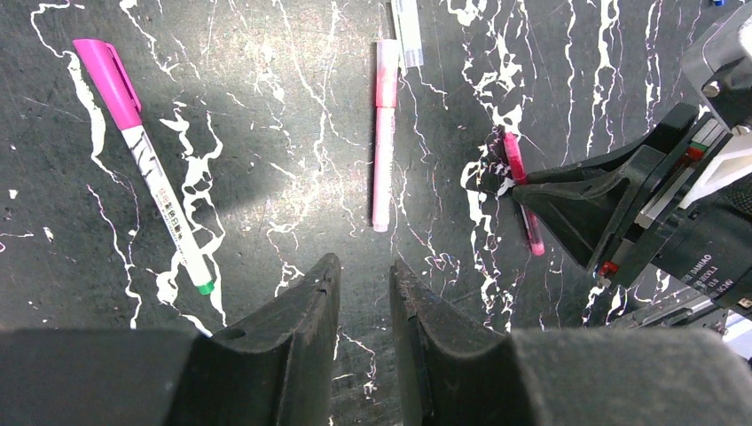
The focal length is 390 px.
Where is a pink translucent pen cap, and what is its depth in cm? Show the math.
Pixel: (387, 46)
Edge pixels: (387, 39), (387, 107)
Size in pixels = 107 − 39 = 68 px
Real size ≈ 4.0 cm
Depth = focal length × real size ÷ size in pixels = 390 × 4.0 ÷ 68 = 22.9 cm
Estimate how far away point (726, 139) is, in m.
0.169
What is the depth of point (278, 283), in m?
0.251
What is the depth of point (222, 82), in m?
0.205
